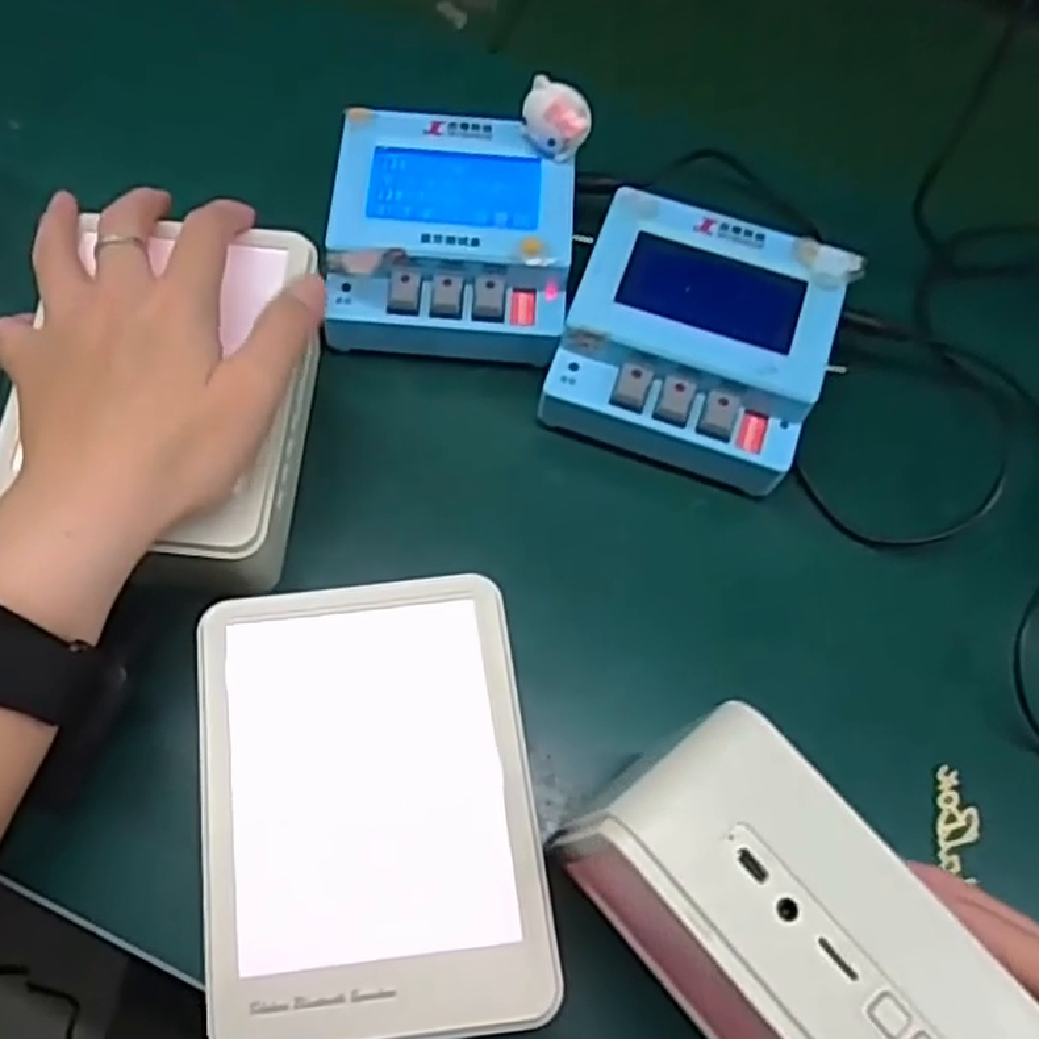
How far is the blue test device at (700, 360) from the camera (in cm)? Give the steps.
Opposite edges: (574, 296), (824, 381)
True size ~ 10.9 cm
Apparent size = sqrt((824 - 574)**2 + (381 - 296)**2) = 264 px
Focal length ~ 950 px
Depth = focal length * true size / apparent size = 950 * 10.9 / 264 = 39.2 cm
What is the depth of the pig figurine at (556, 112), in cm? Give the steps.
Opposite edges: (574, 87), (544, 154)
True size ~ 3.1 cm
Apparent size = sqrt((574 - 544)**2 + (154 - 87)**2) = 73 px
Depth = focal length * true size / apparent size = 950 * 3.1 / 73 = 40.3 cm
